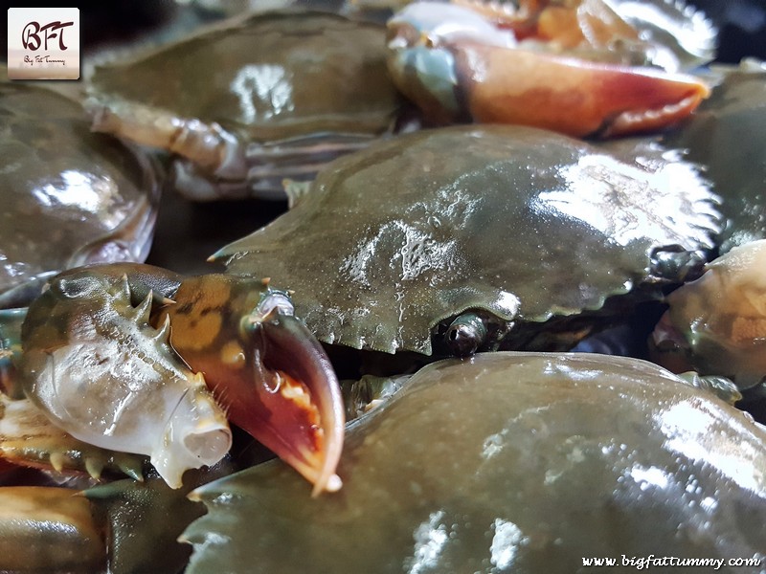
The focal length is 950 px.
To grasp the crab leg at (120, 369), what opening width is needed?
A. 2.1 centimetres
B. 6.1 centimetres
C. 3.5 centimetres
C
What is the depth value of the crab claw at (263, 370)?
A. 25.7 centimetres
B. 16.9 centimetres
B
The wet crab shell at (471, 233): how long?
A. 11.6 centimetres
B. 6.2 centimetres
A
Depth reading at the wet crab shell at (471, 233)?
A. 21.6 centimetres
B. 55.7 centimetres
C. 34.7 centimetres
A
